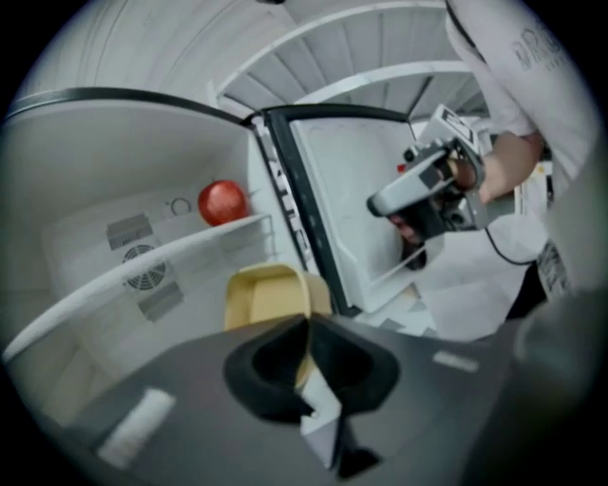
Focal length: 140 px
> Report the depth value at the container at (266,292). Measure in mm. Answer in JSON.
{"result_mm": 167}
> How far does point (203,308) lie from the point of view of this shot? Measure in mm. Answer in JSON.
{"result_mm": 262}
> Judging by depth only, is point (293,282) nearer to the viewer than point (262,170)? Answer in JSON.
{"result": true}
